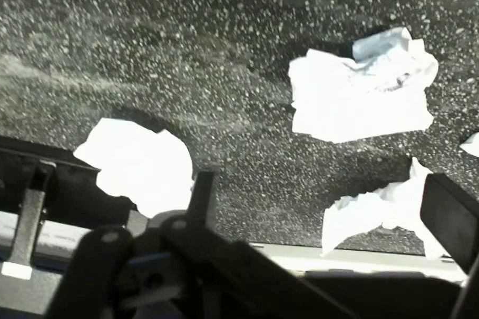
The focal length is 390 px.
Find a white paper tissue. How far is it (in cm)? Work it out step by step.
Position in the image: (359, 98)
Opposite edges: (292, 96), (436, 74)
Span in pixels = √((436 − 292)² + (96 − 74)²) = 146 px
Physical span ≈ 9.9 cm
Distance from the camera = focal length × physical span / span in pixels = 390 × 9.9 / 146 = 26.4 cm
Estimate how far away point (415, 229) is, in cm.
41.5
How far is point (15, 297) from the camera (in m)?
0.395
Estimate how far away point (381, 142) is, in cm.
35.6
